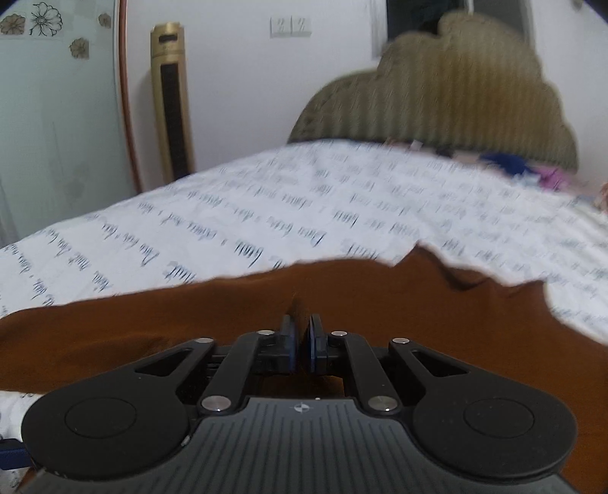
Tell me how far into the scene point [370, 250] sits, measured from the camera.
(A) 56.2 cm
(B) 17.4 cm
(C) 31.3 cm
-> C
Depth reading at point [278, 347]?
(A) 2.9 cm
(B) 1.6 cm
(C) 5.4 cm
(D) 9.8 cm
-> D
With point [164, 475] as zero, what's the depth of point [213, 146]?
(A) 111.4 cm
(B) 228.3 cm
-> A
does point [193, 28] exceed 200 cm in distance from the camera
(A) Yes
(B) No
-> B
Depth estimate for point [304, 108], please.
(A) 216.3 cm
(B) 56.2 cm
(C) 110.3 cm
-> C
